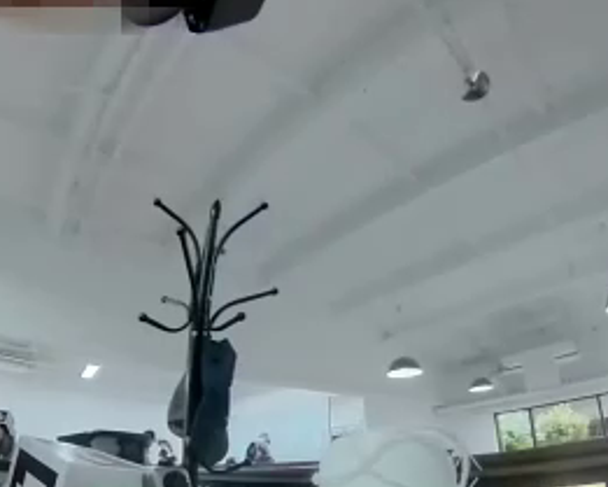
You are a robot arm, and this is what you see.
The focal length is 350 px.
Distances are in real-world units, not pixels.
The straight-line distance between the spot at (595, 220) and the spot at (413, 297) is 10.9 ft.
The Euclidean distance from the spot at (429, 96) to the spot at (362, 145) measures 3.0 ft.
The front-to-back separation from the spot at (488, 101) back to the spot at (362, 145) is 2.2 ft.
The range from the camera to the spot at (331, 201) is 15.7 ft.
Measured from the camera, the spot at (215, 43) is 10.2 ft away.
The spot at (215, 43) and the spot at (331, 201) are 7.7 ft apart.
